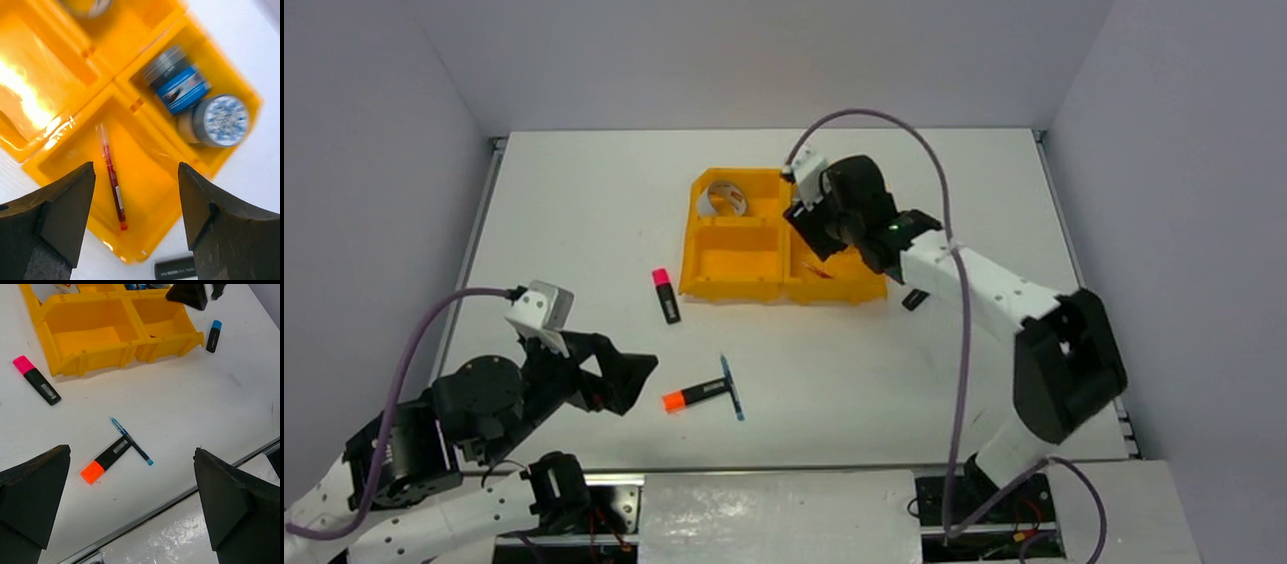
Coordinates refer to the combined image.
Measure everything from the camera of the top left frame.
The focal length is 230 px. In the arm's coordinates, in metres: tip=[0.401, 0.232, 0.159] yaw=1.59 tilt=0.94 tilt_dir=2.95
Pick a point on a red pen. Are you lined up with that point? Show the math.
Red pen: pixel (111, 177)
Spot straight below the gripper: (108, 158)
Offset right in the image ~ 0.004 m
Offset up in the image ~ -0.025 m
Image right, in the arm's axes = (cos(yaw), sin(yaw)) = (cos(1.59), sin(1.59)) = (-0.019, 1.000)
Image up, in the arm's axes = (-sin(yaw), cos(yaw)) = (-1.000, -0.019)
Move = offset right * image right + offset up * image up = 0.004 * (-0.019, 1.000) + (-0.025) * (-1.000, -0.019) = (0.025, 0.004) m
Goal = tip + move = (0.401, 0.232) + (0.025, 0.004) = (0.426, 0.236) m
Distance to move = sqrt(0.025**2 + 0.004**2) = 0.025 m
Lined up (within 0.02 m)? 0.025 >= 0.02, so no
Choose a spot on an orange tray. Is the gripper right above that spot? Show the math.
Orange tray: pixel (5, 140)
Spot straight below the gripper: (108, 158)
Offset right in the image ~ -0.098 m
Offset up in the image ~ 0.019 m
Image right, in the arm's axes = (cos(yaw), sin(yaw)) = (cos(1.59), sin(1.59)) = (-0.019, 1.000)
Image up, in the arm's axes = (-sin(yaw), cos(yaw)) = (-1.000, -0.019)
Move = offset right * image right + offset up * image up = -0.098 * (-0.019, 1.000) + 0.019 * (-1.000, -0.019) = (-0.017, -0.098) m
Goal = tip + move = (0.401, 0.232) + (-0.017, -0.098) = (0.384, 0.134) m
Distance to move = sqrt((-0.017)**2 + (-0.098)**2) = 0.099 m
Lined up (within 0.02 m)? 0.099 >= 0.02, so no
